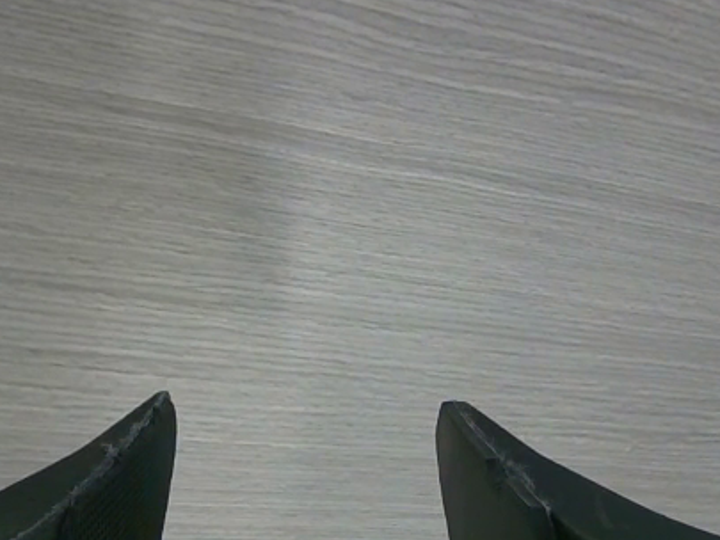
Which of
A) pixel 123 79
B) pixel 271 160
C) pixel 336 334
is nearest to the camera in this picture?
pixel 123 79

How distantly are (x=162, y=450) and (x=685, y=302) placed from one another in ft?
0.886

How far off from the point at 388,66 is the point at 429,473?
0.172 meters

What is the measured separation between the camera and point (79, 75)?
23.5 cm

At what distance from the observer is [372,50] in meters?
0.261

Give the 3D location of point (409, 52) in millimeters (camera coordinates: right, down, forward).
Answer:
(18, -80, 265)

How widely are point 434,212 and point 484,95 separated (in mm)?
48

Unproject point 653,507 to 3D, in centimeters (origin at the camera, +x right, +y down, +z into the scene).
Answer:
(14.8, 12.0, 34.9)

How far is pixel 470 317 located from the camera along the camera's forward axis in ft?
0.971

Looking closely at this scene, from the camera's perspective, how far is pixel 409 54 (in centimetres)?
26.5

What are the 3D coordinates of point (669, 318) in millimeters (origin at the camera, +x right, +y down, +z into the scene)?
(142, 23, 325)

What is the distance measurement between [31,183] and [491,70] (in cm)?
17.4

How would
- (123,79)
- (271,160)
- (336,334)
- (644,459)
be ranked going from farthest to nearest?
(644,459) → (336,334) → (271,160) → (123,79)

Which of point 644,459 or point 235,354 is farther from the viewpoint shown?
point 644,459

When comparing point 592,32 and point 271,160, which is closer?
point 271,160

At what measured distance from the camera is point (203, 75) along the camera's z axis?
0.246 meters

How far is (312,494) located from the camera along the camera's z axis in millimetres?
294

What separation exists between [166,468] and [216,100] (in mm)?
152

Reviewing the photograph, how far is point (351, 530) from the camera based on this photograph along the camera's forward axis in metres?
0.303

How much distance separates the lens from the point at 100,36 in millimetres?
234

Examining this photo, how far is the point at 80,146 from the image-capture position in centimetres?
24.0

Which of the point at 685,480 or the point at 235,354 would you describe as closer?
the point at 235,354
